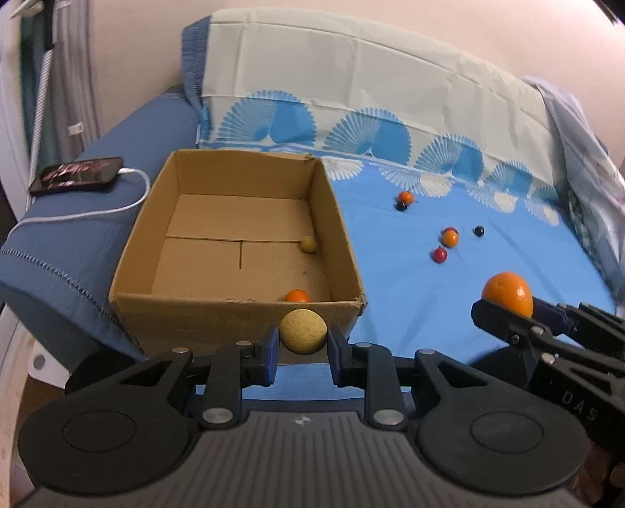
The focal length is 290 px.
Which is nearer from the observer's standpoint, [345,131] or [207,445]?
[207,445]

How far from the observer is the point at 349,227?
606 mm

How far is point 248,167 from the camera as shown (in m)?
0.531

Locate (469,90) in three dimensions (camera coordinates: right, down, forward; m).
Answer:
(0.520, -0.539, 0.692)

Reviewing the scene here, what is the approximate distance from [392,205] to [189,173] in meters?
0.472

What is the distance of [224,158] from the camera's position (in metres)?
0.512

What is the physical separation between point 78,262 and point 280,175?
0.399 meters

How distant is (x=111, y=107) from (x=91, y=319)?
0.978 metres

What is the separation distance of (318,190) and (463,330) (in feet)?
1.216

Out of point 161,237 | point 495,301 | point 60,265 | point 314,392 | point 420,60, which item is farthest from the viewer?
point 420,60

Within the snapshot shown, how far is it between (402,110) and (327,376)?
743 mm

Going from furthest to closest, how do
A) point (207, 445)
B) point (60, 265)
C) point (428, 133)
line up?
point (428, 133), point (60, 265), point (207, 445)

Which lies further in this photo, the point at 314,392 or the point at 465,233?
the point at 465,233

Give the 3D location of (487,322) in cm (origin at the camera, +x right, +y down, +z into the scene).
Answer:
(11.1, 3.7, 14.9)

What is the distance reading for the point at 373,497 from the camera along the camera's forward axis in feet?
0.120

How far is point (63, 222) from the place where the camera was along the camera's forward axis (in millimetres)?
271

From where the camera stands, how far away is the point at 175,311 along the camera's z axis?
10.94 inches

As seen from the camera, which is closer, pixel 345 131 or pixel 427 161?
pixel 345 131

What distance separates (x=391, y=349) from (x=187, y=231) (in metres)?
0.392

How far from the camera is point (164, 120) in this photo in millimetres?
548

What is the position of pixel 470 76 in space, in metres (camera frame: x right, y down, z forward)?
(0.521, -0.580, 0.667)

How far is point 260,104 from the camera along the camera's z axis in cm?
69.9

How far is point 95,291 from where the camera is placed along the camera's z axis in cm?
27.4
